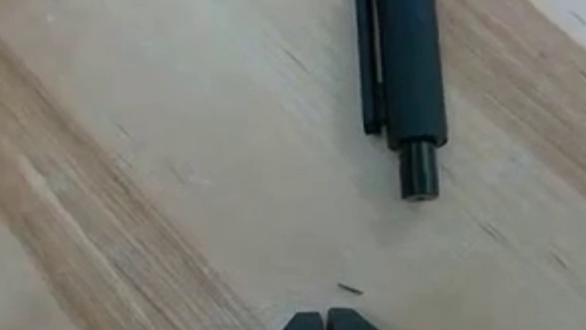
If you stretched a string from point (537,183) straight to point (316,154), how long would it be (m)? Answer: Approx. 0.038 m
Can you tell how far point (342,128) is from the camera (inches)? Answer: Approx. 4.7 in
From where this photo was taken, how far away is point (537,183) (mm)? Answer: Approx. 110 mm
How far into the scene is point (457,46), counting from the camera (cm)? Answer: Approx. 11.9 cm
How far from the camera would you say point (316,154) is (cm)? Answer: Approx. 11.9 cm
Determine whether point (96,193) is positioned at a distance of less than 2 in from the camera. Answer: No
